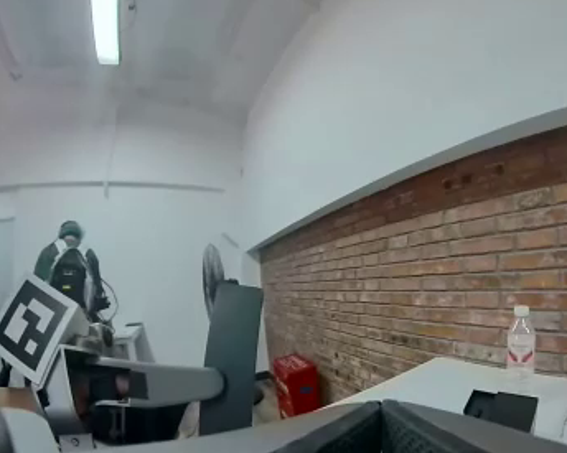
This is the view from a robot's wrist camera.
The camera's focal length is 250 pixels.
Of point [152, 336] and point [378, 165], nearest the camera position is point [378, 165].
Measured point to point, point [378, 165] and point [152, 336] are 2.7 metres apart.
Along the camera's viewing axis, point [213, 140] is 3.1 metres out.
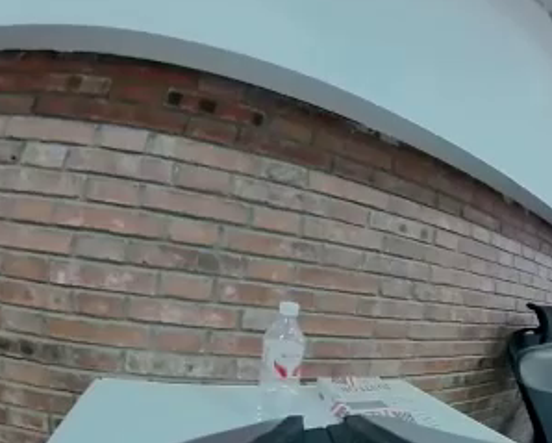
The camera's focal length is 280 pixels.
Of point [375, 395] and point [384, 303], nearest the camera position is point [375, 395].
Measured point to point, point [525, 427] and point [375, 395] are 1.3 metres apart.
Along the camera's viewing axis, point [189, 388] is 0.5 metres out.
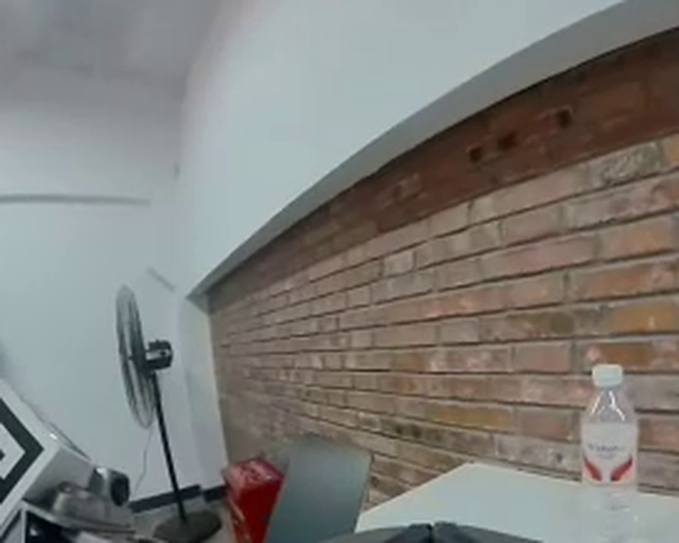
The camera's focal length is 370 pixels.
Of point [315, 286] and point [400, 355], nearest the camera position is point [400, 355].
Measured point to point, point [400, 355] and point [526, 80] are 0.7 metres apart.
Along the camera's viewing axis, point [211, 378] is 2.6 metres out.
